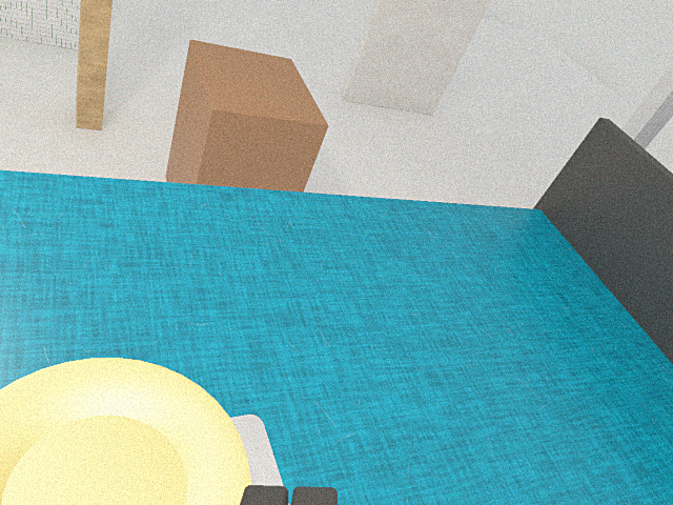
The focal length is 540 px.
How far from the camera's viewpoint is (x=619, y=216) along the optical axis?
73.6cm

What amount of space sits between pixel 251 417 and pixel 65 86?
2.065 m

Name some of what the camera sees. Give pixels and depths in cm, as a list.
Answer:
- plate [117, 439]: 36.8 cm

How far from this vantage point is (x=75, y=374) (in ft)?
1.252

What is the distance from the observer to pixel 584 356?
0.622m

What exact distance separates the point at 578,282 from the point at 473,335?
242 mm

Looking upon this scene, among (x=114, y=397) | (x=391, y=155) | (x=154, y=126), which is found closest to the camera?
(x=114, y=397)

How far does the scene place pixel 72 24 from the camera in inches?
87.50

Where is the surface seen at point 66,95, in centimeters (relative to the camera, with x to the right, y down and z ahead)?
(-101.0, -58.9, 204.2)

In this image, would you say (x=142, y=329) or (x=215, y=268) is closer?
(x=142, y=329)

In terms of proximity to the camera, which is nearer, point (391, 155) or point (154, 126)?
point (154, 126)

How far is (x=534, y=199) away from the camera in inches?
109.12

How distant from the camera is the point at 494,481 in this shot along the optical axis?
456 mm

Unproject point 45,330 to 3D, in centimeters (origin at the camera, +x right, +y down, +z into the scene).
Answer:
(-22.1, 6.0, 41.5)

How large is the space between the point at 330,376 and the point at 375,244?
8.17 inches

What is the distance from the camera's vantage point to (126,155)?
75.01 inches

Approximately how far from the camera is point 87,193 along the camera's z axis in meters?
0.539

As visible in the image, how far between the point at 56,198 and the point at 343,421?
13.38 inches
